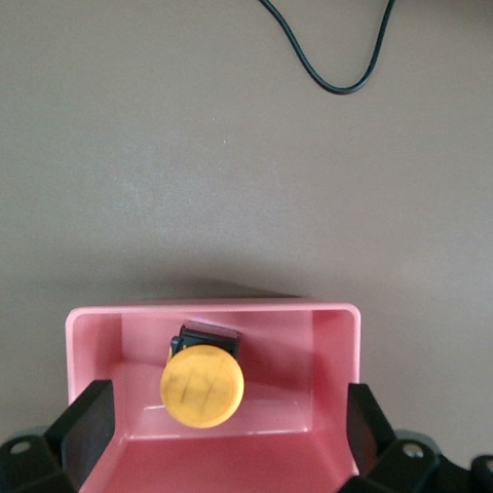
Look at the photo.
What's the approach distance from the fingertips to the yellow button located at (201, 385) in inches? 0.8
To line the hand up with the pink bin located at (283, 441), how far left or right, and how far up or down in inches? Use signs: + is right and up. (+1.1, -3.2)
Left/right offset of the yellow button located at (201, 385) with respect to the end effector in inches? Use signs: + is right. -0.6
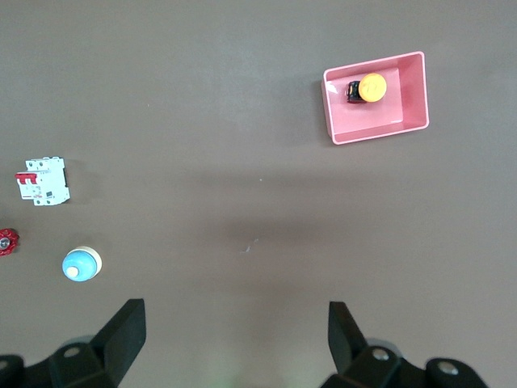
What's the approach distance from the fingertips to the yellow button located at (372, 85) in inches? 11.7
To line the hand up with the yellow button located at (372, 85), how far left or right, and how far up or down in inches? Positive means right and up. (+6.8, +7.2)
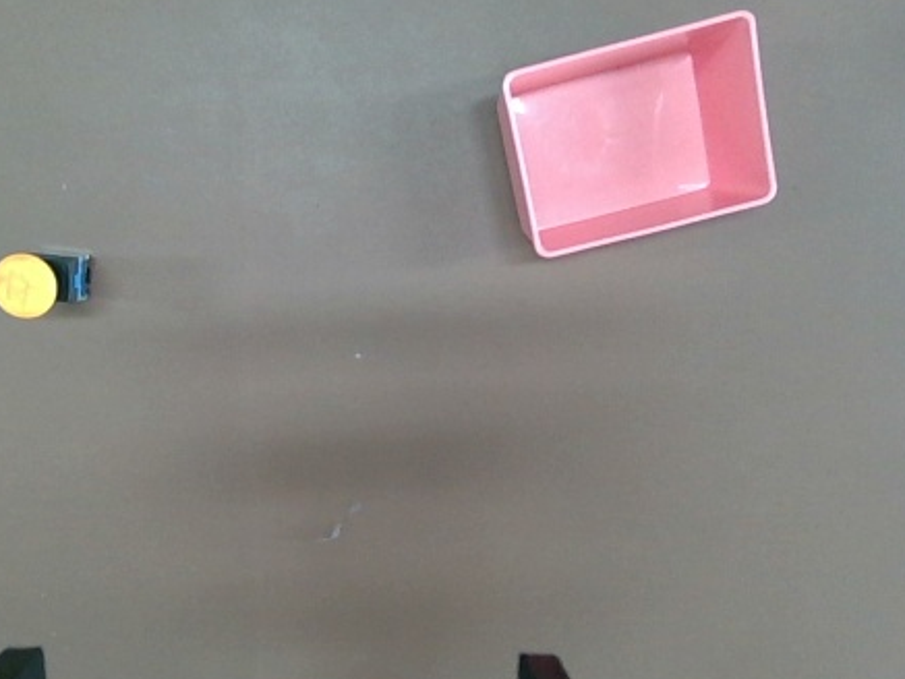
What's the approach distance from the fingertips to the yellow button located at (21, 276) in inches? 12.8
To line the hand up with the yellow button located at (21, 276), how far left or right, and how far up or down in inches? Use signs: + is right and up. (-7.0, +3.4)
